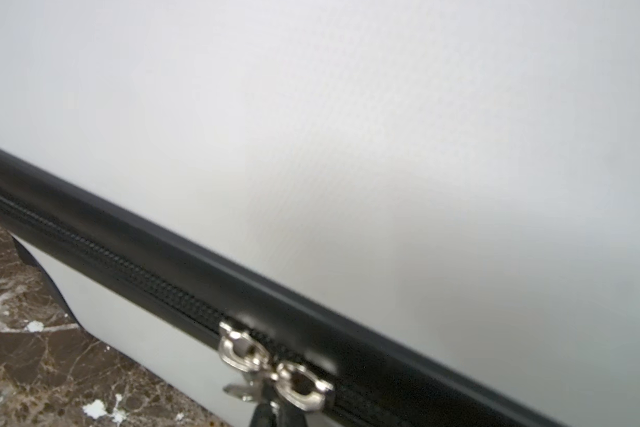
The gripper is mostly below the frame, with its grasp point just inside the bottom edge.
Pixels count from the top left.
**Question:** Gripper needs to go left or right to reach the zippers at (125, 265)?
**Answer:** left

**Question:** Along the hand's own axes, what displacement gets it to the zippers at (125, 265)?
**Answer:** left by 0.041 m, then up by 0.036 m, then forward by 0.014 m

